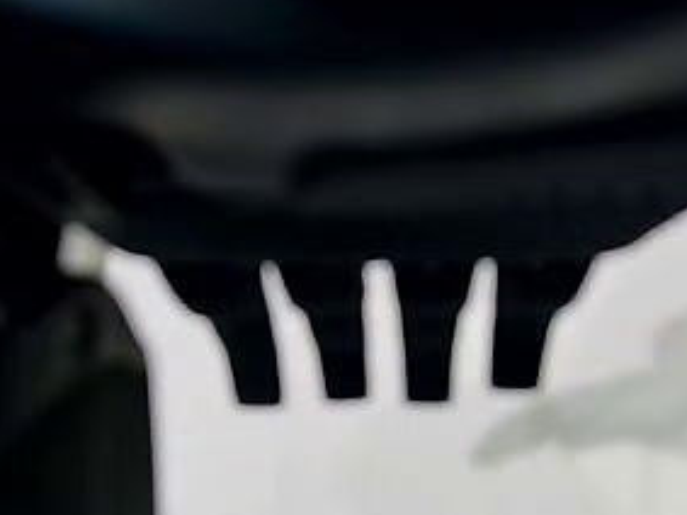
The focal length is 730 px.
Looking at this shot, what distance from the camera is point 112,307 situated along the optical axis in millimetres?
81

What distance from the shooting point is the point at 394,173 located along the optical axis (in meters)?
0.062

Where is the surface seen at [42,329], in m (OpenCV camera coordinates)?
(-0.027, 0.007, 0.070)

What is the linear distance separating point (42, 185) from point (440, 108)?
1.29 inches

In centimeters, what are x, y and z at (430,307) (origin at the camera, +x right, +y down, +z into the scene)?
(1.6, 0.9, 13.2)

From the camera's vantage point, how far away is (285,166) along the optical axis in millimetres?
62

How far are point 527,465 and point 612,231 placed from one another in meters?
0.235

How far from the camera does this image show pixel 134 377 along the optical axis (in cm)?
8.5

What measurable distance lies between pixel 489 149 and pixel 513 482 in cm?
25.7

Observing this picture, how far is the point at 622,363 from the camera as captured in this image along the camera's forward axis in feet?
0.917

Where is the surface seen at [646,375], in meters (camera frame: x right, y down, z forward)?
(0.117, 0.044, 0.270)

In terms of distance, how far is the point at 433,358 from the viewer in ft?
0.474

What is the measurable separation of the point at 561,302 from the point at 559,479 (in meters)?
0.174

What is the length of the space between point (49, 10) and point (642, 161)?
1.74 inches

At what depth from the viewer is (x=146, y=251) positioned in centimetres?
7.5

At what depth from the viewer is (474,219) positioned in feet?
0.229

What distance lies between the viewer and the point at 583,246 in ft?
0.257
